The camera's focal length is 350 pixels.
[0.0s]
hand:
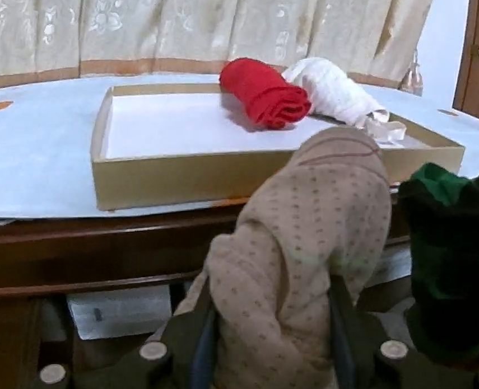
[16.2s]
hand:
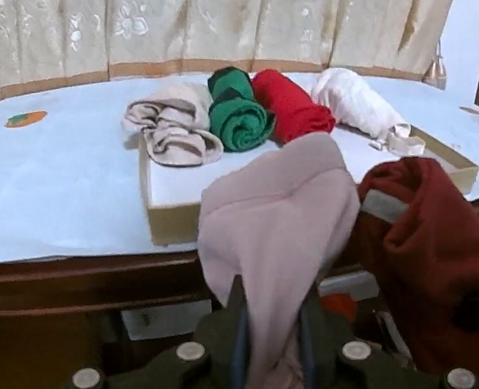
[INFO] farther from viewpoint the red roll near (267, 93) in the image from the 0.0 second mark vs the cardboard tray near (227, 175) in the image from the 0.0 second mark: the red roll
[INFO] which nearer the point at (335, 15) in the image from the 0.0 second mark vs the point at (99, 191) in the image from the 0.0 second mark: the point at (99, 191) in the image from the 0.0 second mark
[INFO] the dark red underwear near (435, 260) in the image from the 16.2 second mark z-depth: 0.120m
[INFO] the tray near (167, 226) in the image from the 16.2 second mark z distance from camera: 0.218m
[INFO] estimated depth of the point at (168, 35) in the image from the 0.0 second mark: 0.655m
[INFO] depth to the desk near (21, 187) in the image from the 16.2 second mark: 0.291m
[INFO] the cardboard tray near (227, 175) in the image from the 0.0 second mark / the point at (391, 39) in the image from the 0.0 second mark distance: 0.797m
